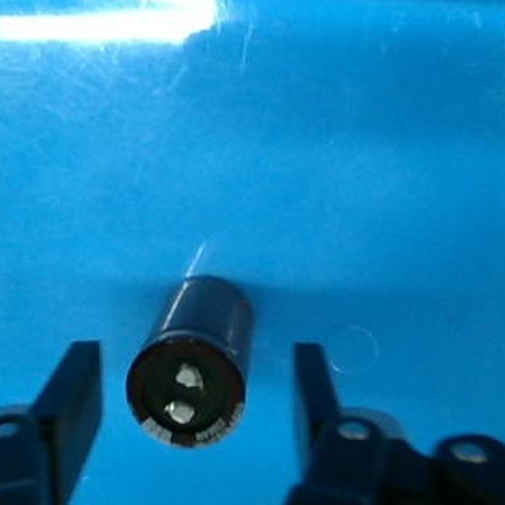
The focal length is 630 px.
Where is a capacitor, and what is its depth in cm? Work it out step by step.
Location: (187, 374)
Edges: (138, 354), (248, 367)
Size in the image = sqrt((248 - 138)^2 + (367 - 354)^2) = 111 px
True size ≈ 2.8 cm
Depth = focal length * true size / size in the image = 630 * 2.8 / 111 = 15.9 cm
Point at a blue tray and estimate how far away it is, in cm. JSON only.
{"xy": [18, 96], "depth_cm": 19.4}
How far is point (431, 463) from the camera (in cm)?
11.2
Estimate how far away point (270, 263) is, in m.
0.196
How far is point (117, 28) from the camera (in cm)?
18.7
